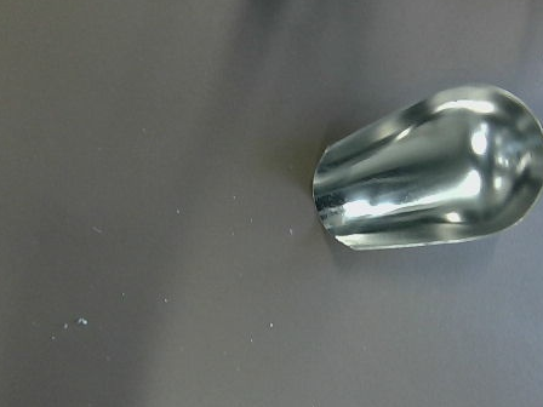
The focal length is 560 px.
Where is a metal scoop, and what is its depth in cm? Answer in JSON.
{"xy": [451, 170], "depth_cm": 36.7}
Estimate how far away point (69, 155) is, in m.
0.357
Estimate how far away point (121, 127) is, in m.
0.362
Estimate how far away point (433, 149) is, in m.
0.365
